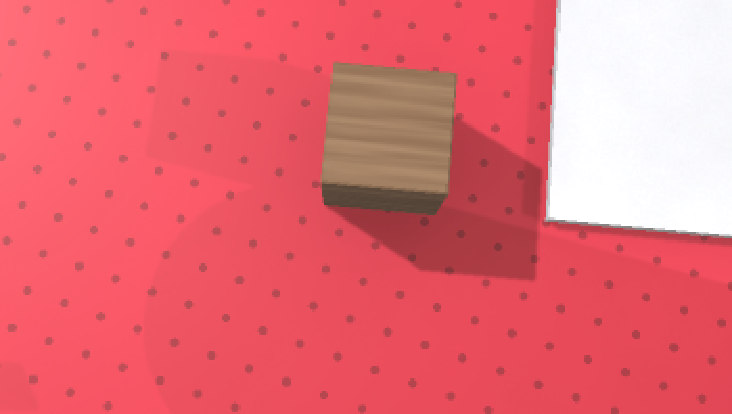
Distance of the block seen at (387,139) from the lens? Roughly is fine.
~0.19 metres

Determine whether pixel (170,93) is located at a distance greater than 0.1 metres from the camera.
yes

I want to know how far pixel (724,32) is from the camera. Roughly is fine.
~0.23 metres

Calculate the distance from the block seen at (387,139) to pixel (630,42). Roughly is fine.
~0.08 metres

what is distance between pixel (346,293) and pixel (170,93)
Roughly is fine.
~0.07 metres

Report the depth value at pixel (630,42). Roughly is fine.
~0.23 metres

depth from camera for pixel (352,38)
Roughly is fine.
~0.23 metres

